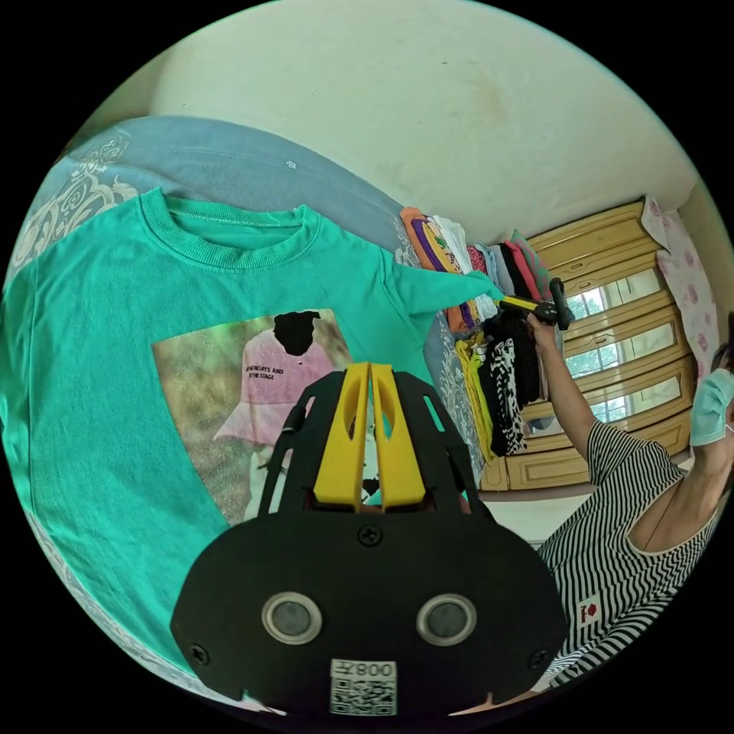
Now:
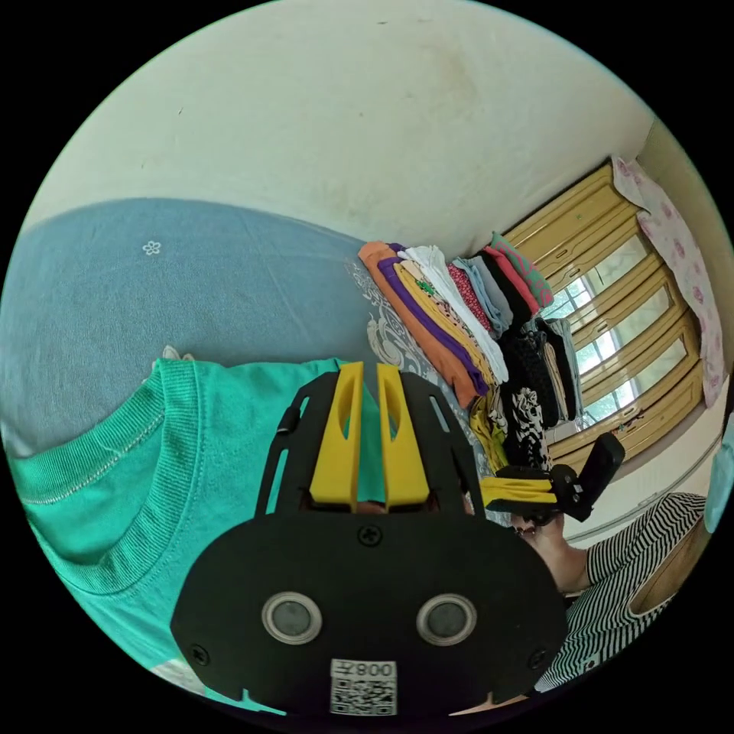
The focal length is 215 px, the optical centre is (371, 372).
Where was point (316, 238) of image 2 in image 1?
[374, 194]
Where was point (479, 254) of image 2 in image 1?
[499, 245]
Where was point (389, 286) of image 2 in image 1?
[416, 236]
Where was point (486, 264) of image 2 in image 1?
[502, 253]
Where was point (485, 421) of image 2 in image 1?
[467, 349]
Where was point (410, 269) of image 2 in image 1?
[433, 228]
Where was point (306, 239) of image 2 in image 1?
[368, 193]
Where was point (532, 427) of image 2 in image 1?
[503, 360]
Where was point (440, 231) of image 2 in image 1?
[469, 217]
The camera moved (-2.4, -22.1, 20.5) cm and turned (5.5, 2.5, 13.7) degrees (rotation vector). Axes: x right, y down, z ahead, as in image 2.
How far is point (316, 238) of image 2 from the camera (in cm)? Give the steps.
Same point in image 1: (374, 194)
Lens distortion: too large to triangulate
Estimated depth ≈ 44.0 cm
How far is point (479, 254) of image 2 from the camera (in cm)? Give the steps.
Same point in image 1: (499, 245)
Lens distortion: too large to triangulate
Estimated depth ≈ 96.8 cm
